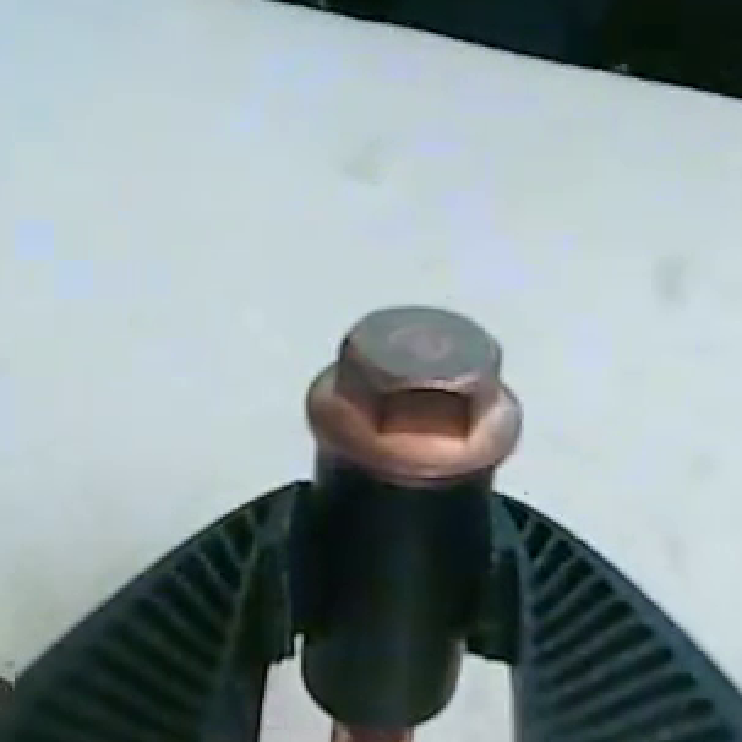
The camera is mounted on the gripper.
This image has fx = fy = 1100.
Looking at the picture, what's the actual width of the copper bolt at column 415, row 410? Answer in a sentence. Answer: To grasp the copper bolt at column 415, row 410, the gripper must open about 2.1 centimeters.
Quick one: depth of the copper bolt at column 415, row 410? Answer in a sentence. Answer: The z-distance from the camera to the copper bolt at column 415, row 410 is 11.3 centimeters.
